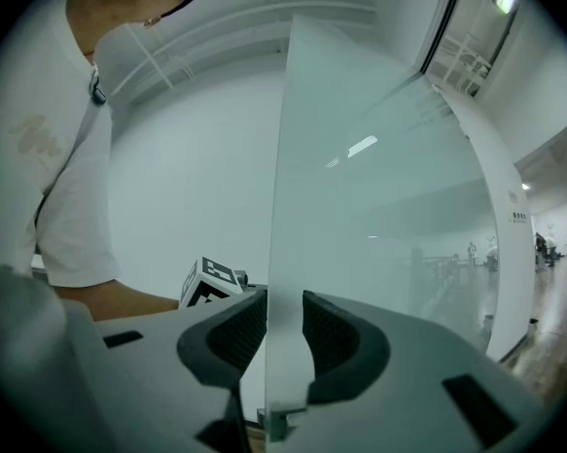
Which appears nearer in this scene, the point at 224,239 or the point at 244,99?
the point at 224,239

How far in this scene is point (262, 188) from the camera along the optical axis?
755mm

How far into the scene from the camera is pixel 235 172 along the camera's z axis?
792 millimetres

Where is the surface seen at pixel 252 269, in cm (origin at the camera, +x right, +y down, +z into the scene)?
(-14.9, 20.8, 68.4)

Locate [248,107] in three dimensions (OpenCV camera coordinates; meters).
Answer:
(-0.272, -0.904, 0.909)

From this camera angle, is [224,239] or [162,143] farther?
[162,143]

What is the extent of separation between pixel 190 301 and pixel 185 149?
3.801 ft

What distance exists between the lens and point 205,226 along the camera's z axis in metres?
0.750

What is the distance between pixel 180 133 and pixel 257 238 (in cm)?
109.8

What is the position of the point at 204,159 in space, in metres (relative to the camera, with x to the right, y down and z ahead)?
(-0.516, -0.429, 0.839)

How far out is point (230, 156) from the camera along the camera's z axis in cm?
82.2

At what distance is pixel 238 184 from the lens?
775 millimetres

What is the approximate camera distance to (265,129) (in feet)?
2.751

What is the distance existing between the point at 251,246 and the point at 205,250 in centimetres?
25.7

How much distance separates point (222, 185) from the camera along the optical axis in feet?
2.579

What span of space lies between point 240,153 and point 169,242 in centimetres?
69.0

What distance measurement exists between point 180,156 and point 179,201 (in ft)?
1.202

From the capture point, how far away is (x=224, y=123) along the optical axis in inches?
35.19

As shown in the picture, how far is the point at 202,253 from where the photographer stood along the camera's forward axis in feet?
2.373

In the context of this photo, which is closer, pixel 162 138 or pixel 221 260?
pixel 221 260

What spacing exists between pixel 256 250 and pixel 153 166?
109.5 centimetres
